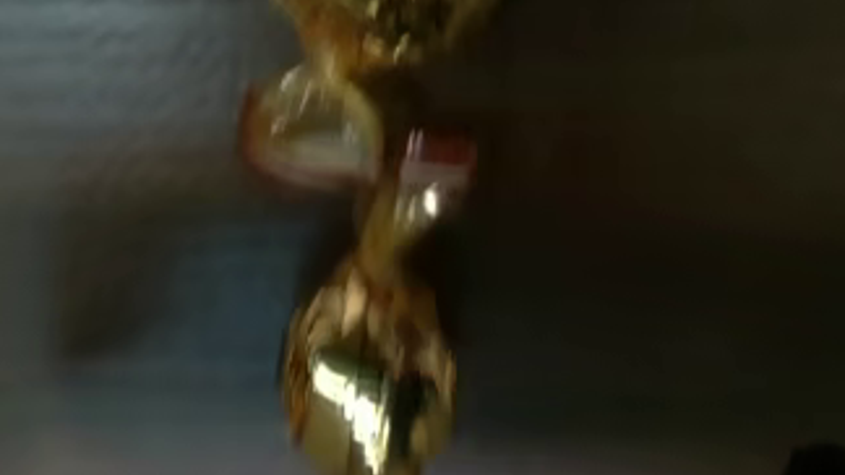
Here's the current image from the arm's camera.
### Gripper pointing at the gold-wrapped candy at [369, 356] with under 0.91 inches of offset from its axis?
yes

